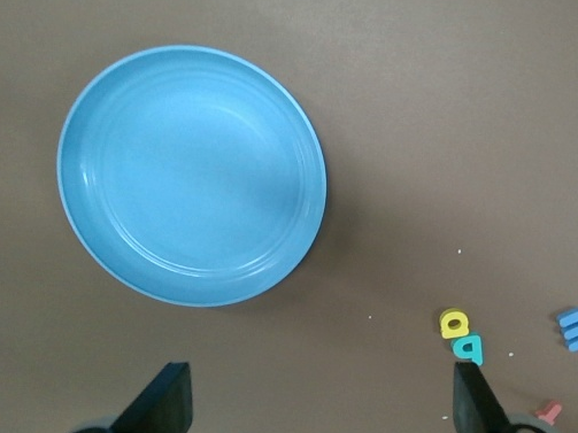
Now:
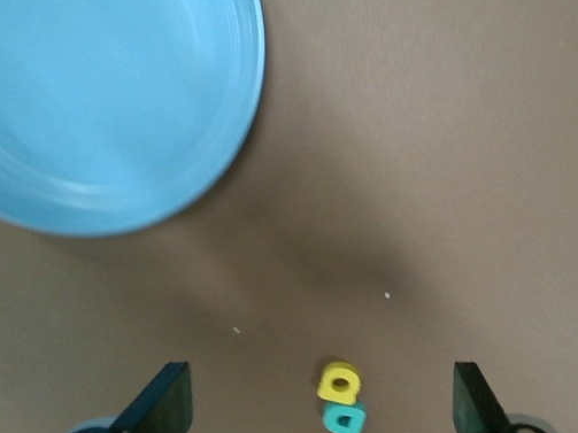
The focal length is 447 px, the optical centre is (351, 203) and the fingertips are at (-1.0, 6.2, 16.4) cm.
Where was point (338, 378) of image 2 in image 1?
[451, 320]
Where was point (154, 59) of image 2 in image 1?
[246, 169]
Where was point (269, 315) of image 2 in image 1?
[387, 298]
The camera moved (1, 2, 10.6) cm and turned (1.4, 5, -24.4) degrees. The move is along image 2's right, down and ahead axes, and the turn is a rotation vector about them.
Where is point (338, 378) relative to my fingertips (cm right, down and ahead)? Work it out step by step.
In image 1: (451, 320)
Lens distortion: small
With the camera's turn undone = (451, 320) rotated by (-1.4, -5, 24.4) degrees = (353, 353)
Parallax in y = 353 - 378 = -25 px
Pixels from centre = 353 - 203 = 150 px
Depth = (focal length × move down - pixels from centre × move ahead) / parallax = (447 × 2 - 150 × 10.6) / (-25) = (894 - 1590) / (-25) = -696 / (-25) = 27.8 cm
Right of the camera = (x - centre x) × depth / focal length = (338 - 351) × 27.8 / 447 = -0.8 cm
Down from the camera = (y - centre y) × depth / focal length = (378 - 203) × 27.8 / 447 = 10.9 cm
From the fingertips = (right, down, depth) - fingertips = (-0.8, 10.9, 27.8) - (-1.0, 6.2, 16.4) = (0.2, 4.7, 11.4) cm
Between the fingers? no
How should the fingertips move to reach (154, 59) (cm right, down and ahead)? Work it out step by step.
In image 1: (246, 169)
Lens distortion: small
With the camera's turn undone = (246, 169) rotated by (-1.4, -5, 24.4) degrees = (227, 130)
Parallax in x = 227 - 154 = 73 px
Pixels from centre = 227 - 351 = -124 px
Depth = (focal length × move right - pixels from centre × move ahead) / parallax = (447 × 1 - (-124) × 10.6) / 73 = (447 - (-1314.4)) / 73 = 1761.4 / 73 = 24.1 cm
Right of the camera ≈ -10.7 cm
Down from the camera ≈ -7.9 cm
From the fingertips = (right, down, depth) - fingertips = (-10.7, -7.9, 24.1) - (-1.0, 6.2, 16.4) = (-9.7, -14.1, 7.7) cm
Between the fingers? no
